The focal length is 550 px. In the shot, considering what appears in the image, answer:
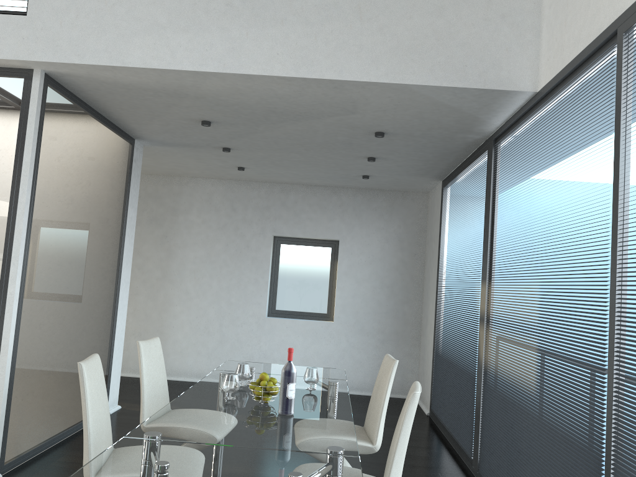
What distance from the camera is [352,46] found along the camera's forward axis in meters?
3.53

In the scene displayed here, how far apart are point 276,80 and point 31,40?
1.62 m

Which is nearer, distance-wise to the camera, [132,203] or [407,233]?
[132,203]

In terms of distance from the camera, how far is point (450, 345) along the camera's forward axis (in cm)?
539

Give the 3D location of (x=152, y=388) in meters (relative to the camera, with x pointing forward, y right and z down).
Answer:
(3.43, -1.03, 0.93)

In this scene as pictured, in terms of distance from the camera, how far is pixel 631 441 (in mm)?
2156

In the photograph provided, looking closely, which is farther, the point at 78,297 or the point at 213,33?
the point at 78,297

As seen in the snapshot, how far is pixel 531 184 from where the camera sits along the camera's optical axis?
3.56m

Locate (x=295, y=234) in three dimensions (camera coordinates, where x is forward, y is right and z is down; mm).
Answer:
(7361, -295, -54)

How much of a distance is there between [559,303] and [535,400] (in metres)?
0.64

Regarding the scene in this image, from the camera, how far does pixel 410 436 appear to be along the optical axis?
17.3ft

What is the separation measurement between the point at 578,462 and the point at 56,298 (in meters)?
3.62

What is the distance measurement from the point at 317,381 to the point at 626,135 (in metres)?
2.16

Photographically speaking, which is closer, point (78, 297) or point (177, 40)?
point (177, 40)

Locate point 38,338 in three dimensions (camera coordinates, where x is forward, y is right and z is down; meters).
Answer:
(3.95, -2.00, 0.71)

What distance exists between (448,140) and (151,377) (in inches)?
120

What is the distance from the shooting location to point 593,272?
8.63ft

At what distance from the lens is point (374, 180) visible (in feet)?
22.1

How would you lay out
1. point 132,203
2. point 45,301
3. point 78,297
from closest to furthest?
point 45,301 → point 78,297 → point 132,203

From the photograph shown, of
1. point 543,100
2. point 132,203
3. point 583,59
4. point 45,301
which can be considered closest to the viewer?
point 583,59

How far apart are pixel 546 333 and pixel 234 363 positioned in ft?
7.52

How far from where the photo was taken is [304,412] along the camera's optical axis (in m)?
2.81

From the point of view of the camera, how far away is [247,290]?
24.0 feet
